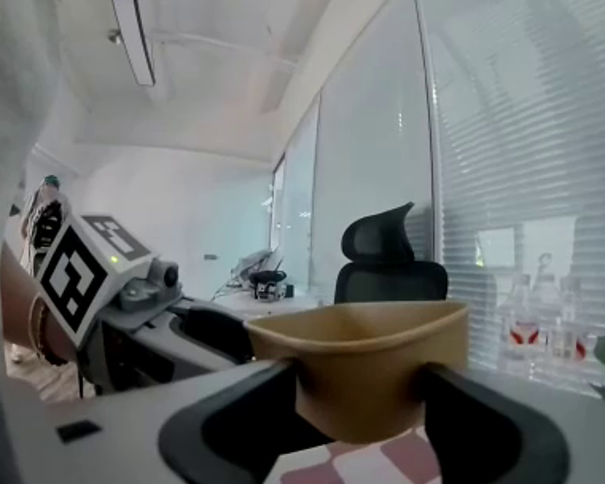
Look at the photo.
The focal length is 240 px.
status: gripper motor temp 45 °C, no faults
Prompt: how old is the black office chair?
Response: Can't tell the chair's age from a photo.

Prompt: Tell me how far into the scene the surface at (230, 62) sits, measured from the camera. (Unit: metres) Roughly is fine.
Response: 2.59 metres

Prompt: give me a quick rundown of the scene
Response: A gripper is holding a brown paper bowl in a bright, white-walled office. Behind it are a black office chair, glass panels with blinds and some clear bottles on the right. On the left, someone's arm is next to a second device with black and white markers, and there's another person in the background.

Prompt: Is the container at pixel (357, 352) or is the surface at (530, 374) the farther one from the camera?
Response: The surface at (530, 374)

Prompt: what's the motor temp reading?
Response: The gripper motor is at 45 °C.

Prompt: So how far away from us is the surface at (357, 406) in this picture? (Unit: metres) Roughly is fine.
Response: 0.09 metres

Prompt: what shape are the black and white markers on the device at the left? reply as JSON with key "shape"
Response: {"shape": "square"}

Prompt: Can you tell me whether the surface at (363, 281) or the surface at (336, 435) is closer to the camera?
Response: The surface at (336, 435)

